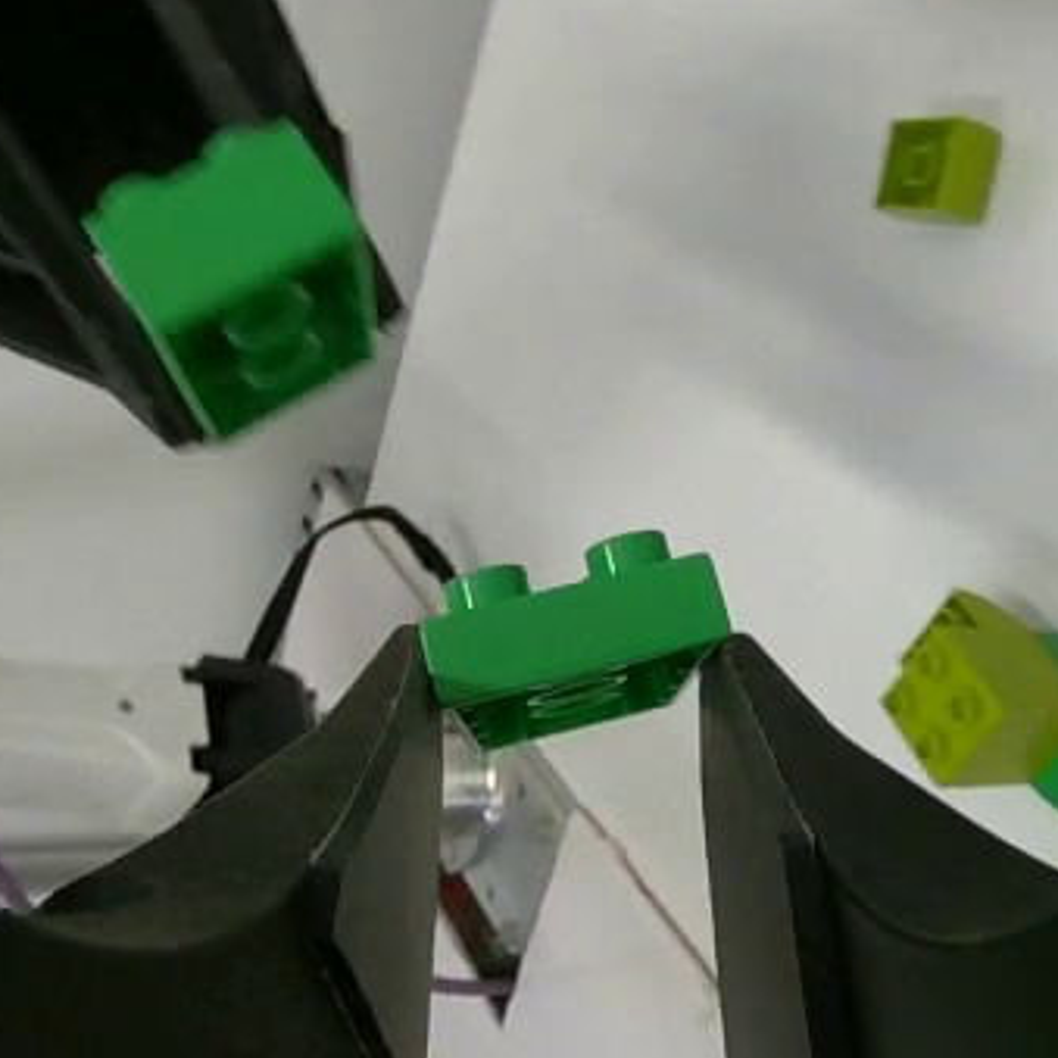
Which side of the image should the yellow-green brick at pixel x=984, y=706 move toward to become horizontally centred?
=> left
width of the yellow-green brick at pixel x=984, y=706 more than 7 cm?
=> no
